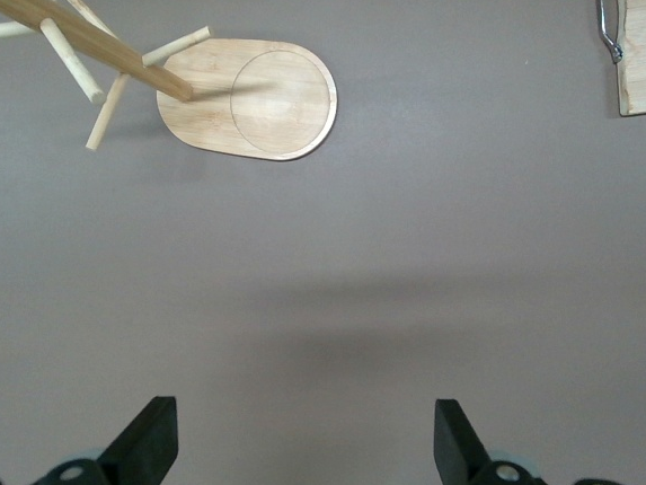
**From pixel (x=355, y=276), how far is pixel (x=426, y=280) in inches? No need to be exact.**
3 inches

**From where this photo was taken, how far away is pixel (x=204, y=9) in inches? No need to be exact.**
21 inches

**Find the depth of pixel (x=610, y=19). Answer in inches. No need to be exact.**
19 inches

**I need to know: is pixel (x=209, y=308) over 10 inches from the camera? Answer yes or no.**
yes

